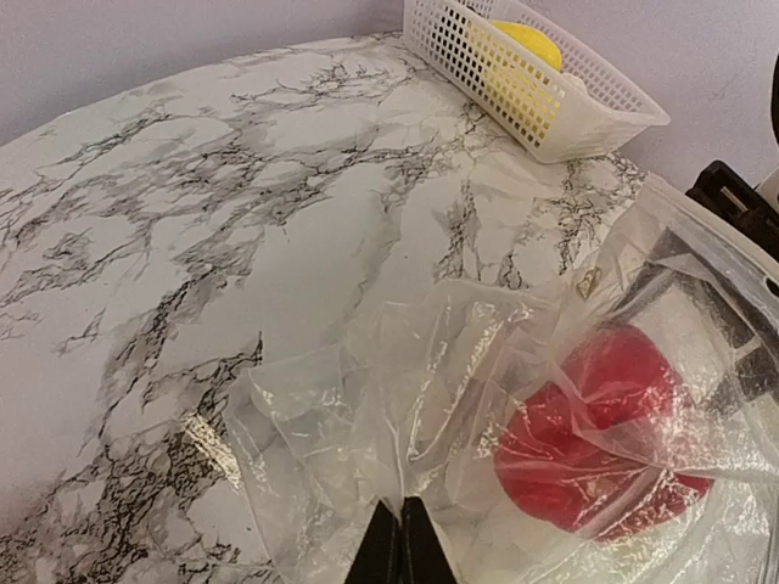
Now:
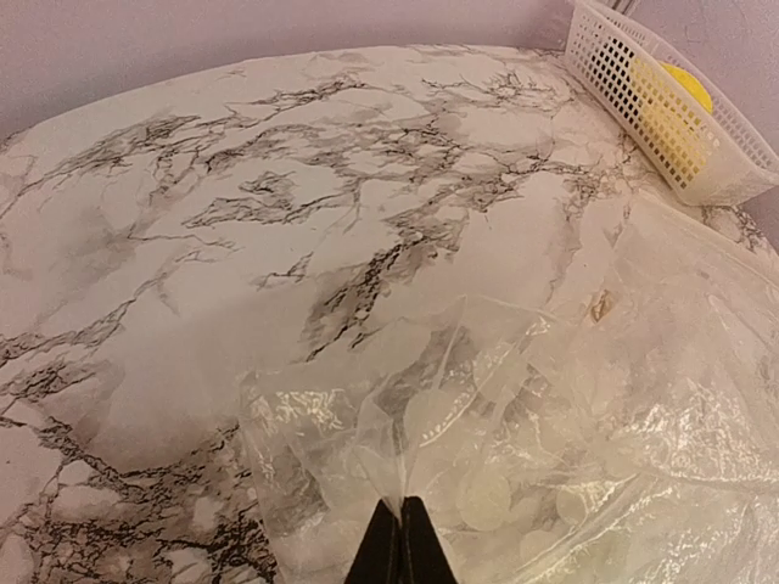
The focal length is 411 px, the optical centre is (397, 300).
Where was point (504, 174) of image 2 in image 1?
[311, 177]
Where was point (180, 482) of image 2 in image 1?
[21, 547]
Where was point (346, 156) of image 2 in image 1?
[140, 199]
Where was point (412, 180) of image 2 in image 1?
[205, 209]
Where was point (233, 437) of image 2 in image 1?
[53, 500]
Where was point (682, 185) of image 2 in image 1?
[535, 144]
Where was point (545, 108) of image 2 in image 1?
[373, 95]
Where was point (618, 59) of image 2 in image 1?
[452, 27]
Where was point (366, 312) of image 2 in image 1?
[155, 359]
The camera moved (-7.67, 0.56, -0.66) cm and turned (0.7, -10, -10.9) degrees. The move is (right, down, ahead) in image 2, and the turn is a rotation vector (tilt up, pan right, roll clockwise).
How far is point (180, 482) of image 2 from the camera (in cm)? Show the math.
Same point in image 1: (21, 547)
Lens distortion: too large to triangulate
Estimated depth ≈ 14.1 cm
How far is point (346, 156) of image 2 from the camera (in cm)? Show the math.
Same point in image 1: (140, 199)
Lens distortion: too large to triangulate
Estimated depth ≈ 26.0 cm
